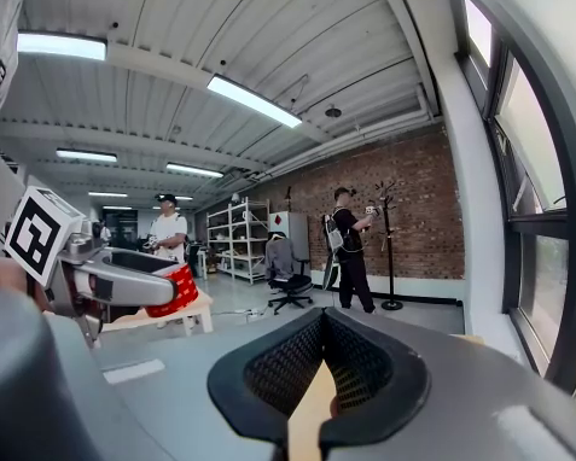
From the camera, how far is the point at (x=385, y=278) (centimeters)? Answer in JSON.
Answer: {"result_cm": 252.7}
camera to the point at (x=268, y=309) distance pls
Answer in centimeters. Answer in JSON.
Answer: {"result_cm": 267.5}
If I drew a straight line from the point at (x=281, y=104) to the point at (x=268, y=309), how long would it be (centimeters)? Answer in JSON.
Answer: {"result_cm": 299.3}
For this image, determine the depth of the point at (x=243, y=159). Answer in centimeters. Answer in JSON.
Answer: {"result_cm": 412.7}
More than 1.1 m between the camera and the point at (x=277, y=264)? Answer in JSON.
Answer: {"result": true}
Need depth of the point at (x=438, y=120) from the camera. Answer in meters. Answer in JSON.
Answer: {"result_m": 1.737}
